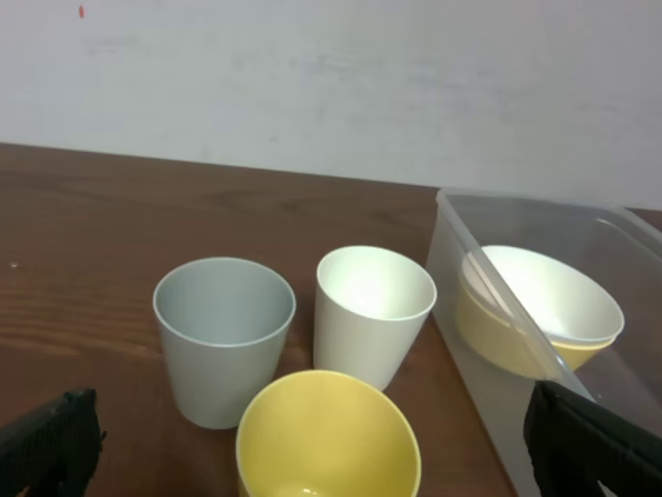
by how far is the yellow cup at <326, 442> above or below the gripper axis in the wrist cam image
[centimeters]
11.5 cm down
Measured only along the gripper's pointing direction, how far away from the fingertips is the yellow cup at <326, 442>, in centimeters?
9.0 cm
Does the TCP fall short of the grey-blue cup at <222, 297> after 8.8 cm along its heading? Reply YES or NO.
YES
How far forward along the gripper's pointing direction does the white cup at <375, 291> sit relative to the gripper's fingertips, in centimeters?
20.5 cm
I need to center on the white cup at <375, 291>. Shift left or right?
Right
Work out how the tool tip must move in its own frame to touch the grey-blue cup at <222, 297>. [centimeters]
5.2 cm left, then 8.2 cm down, then 17.4 cm forward
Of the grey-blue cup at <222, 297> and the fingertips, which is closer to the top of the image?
The grey-blue cup at <222, 297>
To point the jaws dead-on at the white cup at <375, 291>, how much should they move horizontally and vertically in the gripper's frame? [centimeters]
5.1 cm right, then 9.7 cm down
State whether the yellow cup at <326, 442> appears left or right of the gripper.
Right
